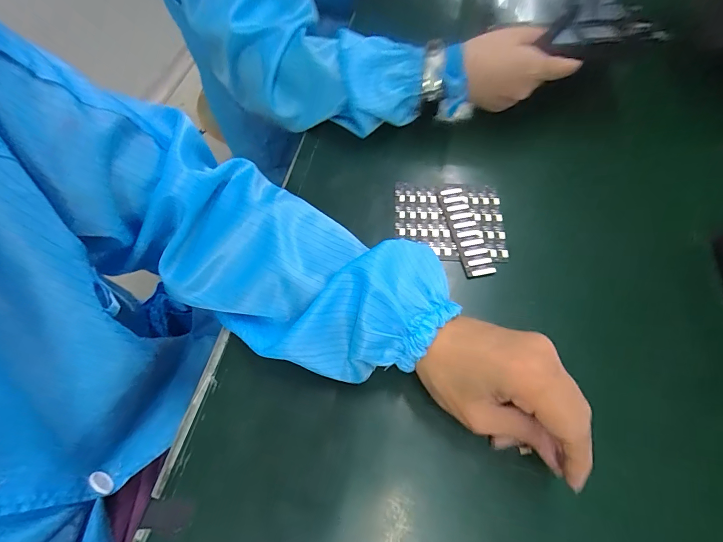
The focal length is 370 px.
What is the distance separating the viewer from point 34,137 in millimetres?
189

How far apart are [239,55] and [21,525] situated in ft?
1.335

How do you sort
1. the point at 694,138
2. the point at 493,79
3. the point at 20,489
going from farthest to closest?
1. the point at 694,138
2. the point at 493,79
3. the point at 20,489

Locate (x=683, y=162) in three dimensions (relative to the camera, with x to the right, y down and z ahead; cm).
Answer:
(60.3, -20.3, 69.5)

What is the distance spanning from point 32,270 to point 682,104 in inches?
32.84

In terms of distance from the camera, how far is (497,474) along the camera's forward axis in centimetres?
24.9

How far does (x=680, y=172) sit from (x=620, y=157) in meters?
0.120

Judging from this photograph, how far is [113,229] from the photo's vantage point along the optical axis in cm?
23.9

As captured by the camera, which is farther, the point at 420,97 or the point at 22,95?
the point at 420,97

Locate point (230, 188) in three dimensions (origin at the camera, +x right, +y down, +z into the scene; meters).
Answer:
(-0.101, -0.063, 0.283)

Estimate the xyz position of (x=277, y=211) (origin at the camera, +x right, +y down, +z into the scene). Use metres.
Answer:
(-0.061, -0.043, 0.270)

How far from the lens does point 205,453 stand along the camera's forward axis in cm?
25.7

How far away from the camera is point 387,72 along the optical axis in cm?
35.4

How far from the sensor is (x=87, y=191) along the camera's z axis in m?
0.214

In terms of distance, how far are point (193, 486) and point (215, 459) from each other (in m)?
0.020

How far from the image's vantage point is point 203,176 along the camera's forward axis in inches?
10.13

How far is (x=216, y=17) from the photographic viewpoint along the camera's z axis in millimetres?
364

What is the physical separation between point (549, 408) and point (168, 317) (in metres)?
0.456

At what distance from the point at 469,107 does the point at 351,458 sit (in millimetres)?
372

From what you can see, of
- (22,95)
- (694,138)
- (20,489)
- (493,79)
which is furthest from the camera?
(694,138)

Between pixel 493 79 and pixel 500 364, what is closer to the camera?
pixel 500 364

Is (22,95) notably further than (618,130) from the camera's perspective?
No

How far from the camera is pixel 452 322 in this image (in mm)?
245
